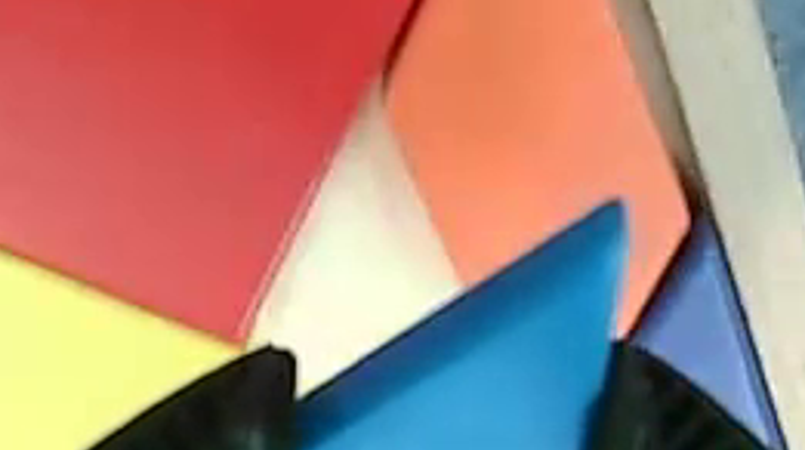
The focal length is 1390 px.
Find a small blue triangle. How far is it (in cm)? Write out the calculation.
Position in the image: (442, 442)
Endpoints: (315, 394), (581, 446)
Size in the image = √((581 - 315)² + (446 - 394)²) = 271 px
Real size ≈ 2.3 cm
Distance = focal length · real size / size in the image = 1390 · 2.3 / 271 = 11.8 cm
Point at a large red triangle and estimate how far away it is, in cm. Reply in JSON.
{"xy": [118, 94], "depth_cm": 14.1}
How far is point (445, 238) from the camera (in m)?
0.148
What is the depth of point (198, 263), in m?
0.149
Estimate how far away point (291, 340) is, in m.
0.162
